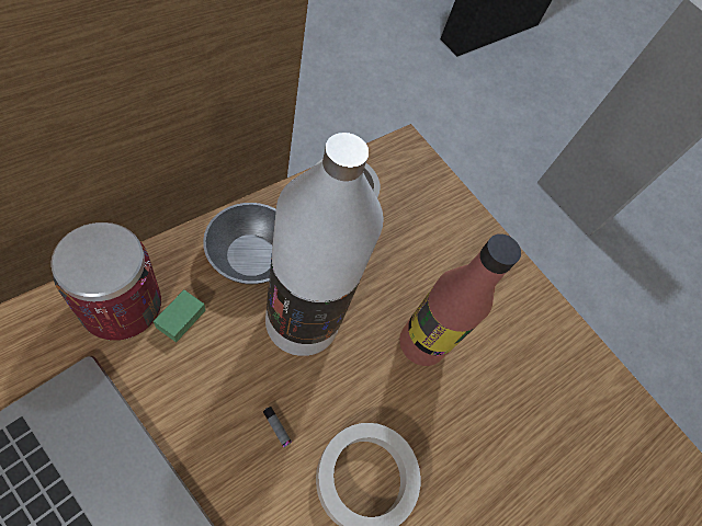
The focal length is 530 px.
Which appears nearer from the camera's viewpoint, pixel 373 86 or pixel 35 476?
pixel 35 476

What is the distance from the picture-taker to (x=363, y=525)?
51.3cm

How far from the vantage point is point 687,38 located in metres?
1.294

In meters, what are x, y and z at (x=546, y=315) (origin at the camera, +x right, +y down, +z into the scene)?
(0.259, 0.069, 0.694)

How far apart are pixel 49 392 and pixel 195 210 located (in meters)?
0.742

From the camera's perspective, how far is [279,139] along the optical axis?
47.07 inches

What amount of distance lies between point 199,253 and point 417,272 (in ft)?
0.913

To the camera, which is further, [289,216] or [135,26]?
[135,26]

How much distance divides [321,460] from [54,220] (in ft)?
2.423

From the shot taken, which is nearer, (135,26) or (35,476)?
(35,476)

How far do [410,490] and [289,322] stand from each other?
212mm

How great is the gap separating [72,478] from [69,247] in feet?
0.720

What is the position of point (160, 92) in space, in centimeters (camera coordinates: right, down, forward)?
(-32.0, -28.7, 88.3)

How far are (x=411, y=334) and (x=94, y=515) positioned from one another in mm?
359

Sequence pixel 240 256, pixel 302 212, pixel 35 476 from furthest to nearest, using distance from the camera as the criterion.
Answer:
pixel 240 256
pixel 35 476
pixel 302 212

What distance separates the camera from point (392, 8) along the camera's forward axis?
7.300ft

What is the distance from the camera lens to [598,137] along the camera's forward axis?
1.612 metres

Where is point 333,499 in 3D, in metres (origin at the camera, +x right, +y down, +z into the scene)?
(-0.017, 0.234, 0.519)

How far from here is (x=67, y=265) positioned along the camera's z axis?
48.9 cm

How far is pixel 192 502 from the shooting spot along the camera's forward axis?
506 millimetres

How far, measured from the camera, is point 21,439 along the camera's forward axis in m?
0.505

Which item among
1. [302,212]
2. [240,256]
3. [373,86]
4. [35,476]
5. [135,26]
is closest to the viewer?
[302,212]

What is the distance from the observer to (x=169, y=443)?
1.767ft
